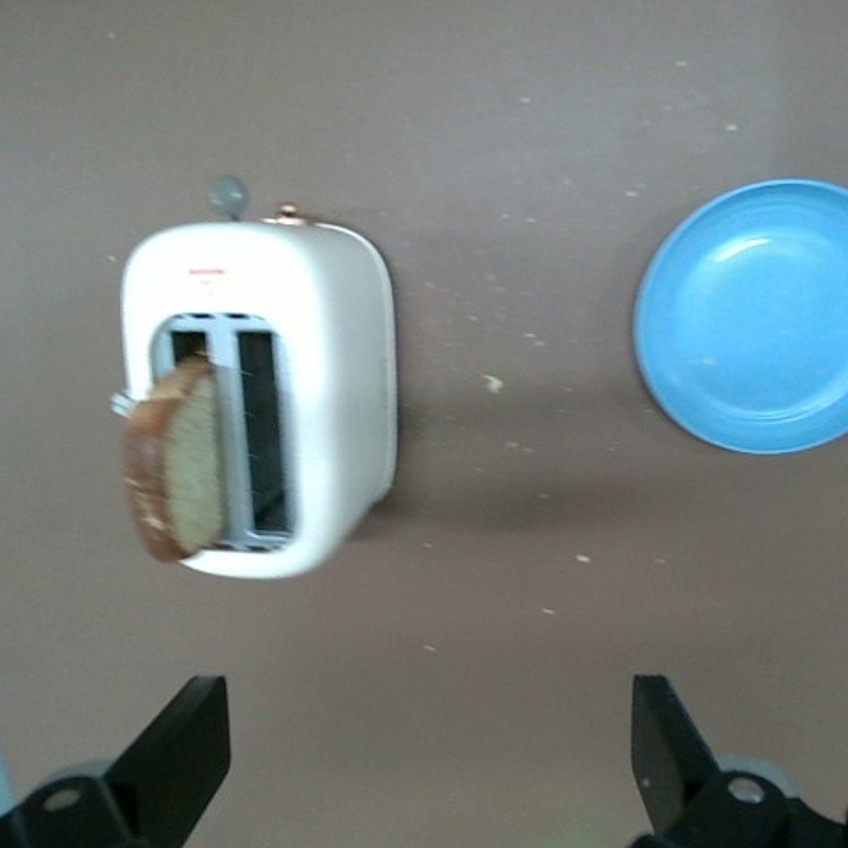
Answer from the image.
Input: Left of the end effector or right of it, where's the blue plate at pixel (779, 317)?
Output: With respect to the fingers, the blue plate is located on the right.
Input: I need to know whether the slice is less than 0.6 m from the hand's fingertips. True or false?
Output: true
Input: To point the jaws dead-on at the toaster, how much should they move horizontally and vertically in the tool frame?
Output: The horizontal and vertical correction to target the toaster is 0.103 m left and 0.060 m up.
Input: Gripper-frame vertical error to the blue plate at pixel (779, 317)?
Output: In the gripper's frame, the vertical correction needed to align with the blue plate at pixel (779, 317) is 0.117 m up.
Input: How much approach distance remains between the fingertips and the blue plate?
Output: In the gripper's forward direction, the gap from the tips to the blue plate measures 0.356 m.
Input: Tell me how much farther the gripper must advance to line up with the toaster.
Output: The remaining forward travel before the fingers are even with the toaster is 0.249 m.
